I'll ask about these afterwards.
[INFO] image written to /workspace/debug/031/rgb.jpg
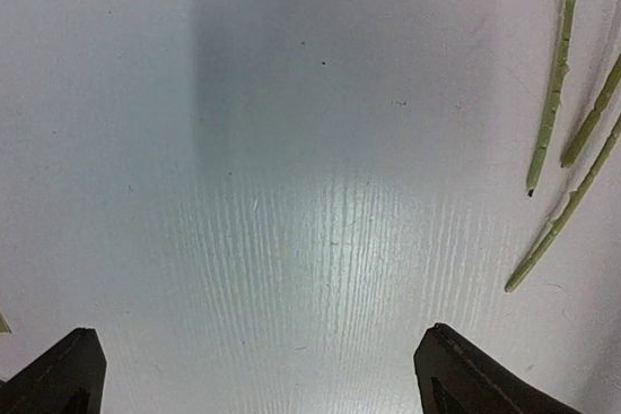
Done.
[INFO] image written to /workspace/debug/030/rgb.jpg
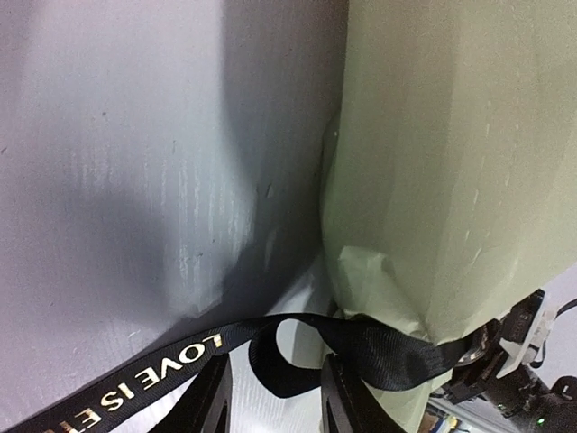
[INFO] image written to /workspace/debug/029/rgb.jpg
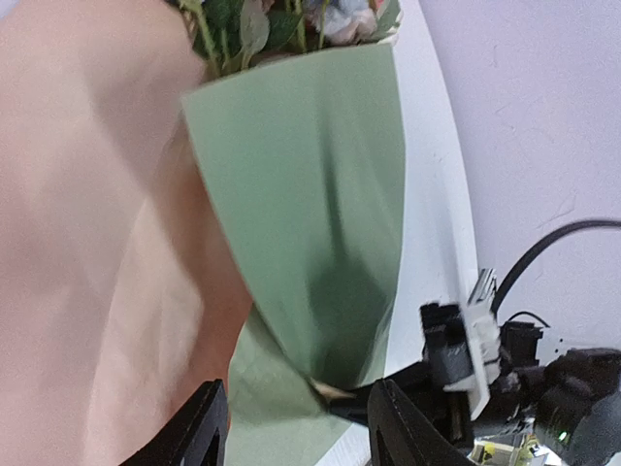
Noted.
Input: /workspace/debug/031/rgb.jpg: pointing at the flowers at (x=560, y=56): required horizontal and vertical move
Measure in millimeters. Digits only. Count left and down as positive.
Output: (-144, -67)
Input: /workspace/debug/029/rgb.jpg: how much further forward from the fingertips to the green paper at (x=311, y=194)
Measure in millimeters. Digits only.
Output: 127
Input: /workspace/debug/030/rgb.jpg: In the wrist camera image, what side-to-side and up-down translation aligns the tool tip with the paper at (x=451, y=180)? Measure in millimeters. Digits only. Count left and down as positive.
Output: (-36, -68)
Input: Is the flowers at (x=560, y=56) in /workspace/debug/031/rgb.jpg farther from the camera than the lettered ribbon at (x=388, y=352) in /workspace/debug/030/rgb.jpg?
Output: Yes
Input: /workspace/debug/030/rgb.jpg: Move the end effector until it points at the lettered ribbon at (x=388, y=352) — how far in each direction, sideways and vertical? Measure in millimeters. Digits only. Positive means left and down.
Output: (-36, -4)
